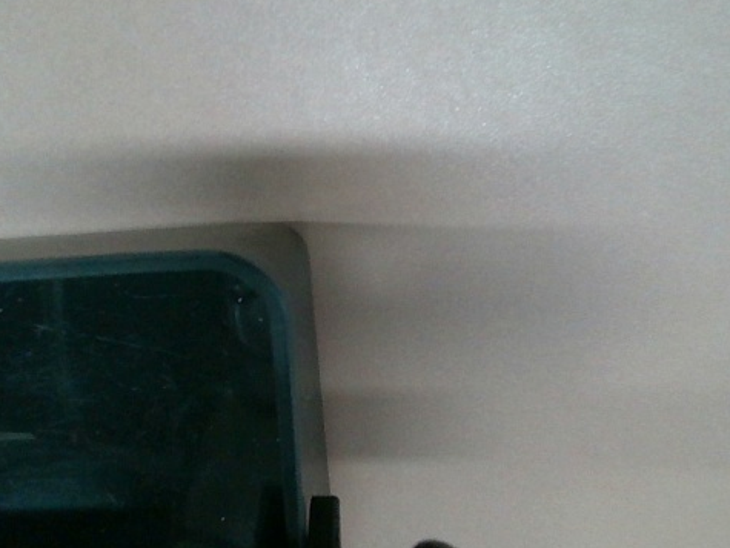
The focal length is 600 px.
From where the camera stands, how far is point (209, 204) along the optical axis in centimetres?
21.8

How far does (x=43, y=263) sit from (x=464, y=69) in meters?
0.17

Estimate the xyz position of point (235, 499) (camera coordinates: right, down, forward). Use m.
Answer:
(-0.055, 0.096, 0.246)

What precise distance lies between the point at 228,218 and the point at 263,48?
6.0cm

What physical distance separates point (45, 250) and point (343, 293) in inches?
4.43

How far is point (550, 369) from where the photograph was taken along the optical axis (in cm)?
22.9

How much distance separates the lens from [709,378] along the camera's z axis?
0.749ft

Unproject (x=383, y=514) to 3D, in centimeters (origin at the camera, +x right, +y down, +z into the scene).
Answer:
(0.8, 10.2, 24.5)

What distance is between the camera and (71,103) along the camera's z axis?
0.21 meters

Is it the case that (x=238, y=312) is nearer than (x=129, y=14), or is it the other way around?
(x=129, y=14)

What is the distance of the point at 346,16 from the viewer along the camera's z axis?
202mm

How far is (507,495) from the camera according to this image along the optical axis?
0.24 m

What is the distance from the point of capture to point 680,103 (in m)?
0.21

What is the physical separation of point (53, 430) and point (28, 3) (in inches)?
6.49

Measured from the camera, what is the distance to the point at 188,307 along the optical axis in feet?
0.76

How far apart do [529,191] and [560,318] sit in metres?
0.05

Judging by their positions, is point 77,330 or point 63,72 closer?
point 63,72

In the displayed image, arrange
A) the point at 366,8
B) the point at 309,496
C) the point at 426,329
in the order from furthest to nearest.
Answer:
the point at 426,329 > the point at 366,8 > the point at 309,496

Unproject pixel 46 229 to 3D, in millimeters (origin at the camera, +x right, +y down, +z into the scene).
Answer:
(-120, -17, 220)

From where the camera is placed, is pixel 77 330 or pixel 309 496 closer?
pixel 309 496

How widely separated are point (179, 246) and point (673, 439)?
204mm

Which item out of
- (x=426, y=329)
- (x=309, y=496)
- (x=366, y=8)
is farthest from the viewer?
(x=426, y=329)

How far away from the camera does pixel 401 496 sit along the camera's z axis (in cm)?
24.3
